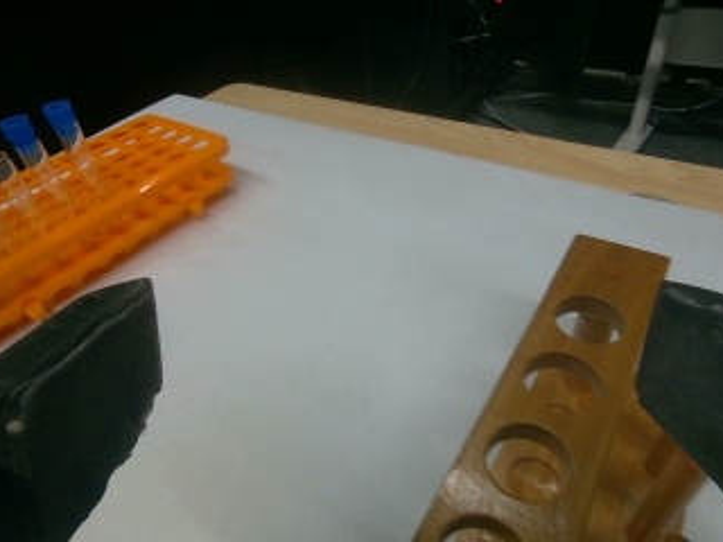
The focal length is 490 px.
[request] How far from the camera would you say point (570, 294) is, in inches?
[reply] 7.0 in
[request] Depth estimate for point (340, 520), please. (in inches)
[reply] 8.3 in
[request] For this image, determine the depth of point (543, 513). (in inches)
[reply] 4.9 in
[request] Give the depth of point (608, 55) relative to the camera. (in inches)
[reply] 74.2 in
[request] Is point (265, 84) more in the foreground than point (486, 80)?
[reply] yes
